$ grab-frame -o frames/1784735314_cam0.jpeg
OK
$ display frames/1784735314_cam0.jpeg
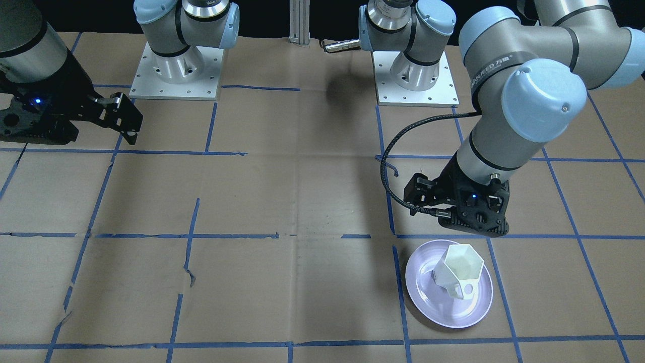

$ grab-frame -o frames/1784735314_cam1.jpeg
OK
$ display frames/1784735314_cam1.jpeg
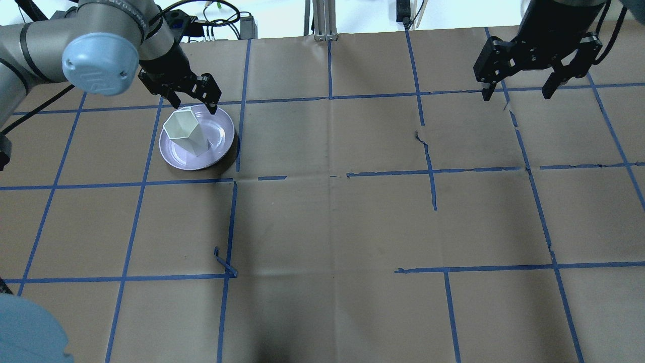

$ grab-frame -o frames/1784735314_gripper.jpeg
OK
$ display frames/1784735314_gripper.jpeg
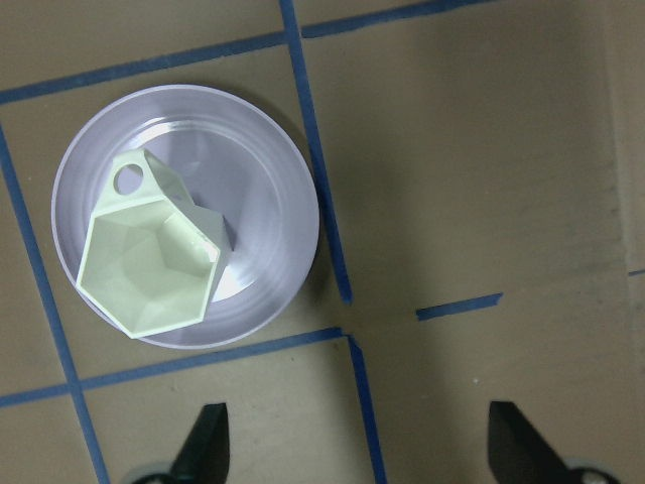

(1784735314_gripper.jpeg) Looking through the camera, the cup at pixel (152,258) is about 0.364 meters away.
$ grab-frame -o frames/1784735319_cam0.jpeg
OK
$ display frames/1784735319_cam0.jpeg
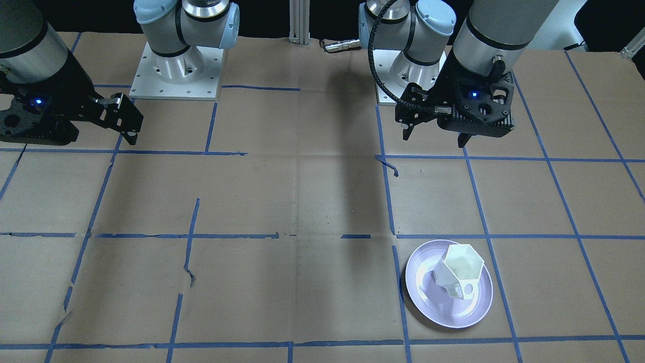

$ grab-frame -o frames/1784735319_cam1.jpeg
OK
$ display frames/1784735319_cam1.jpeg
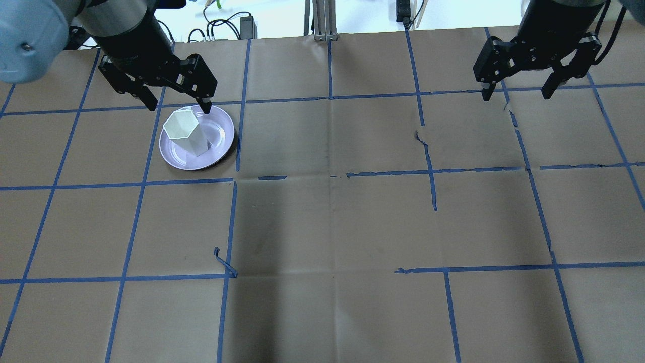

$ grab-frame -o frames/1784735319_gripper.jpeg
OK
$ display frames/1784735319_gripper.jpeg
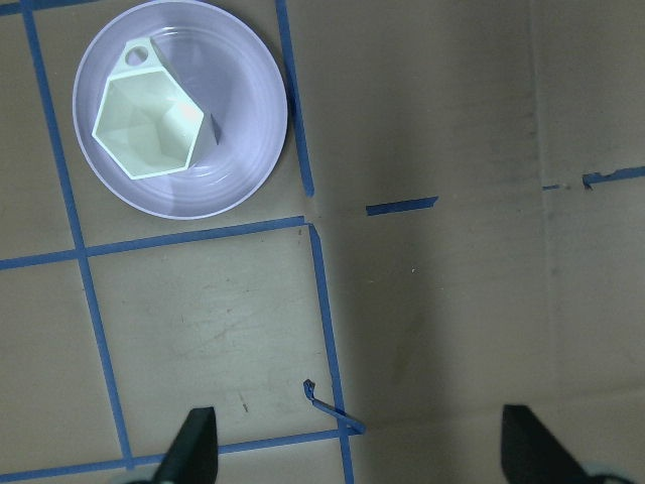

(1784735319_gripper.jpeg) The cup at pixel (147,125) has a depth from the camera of 0.439 meters.
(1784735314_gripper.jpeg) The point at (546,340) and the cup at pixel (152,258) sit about 0.335 meters from each other.
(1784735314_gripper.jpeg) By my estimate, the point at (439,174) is 0.377 meters from the camera.
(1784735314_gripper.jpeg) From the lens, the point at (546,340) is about 0.402 meters away.
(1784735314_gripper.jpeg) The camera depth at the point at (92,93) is 0.360 meters.
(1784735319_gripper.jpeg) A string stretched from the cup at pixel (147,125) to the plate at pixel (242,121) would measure 0.088 meters.
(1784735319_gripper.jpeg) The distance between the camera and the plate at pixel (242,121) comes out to 0.458 meters.
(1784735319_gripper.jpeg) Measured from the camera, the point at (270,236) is 0.481 meters away.
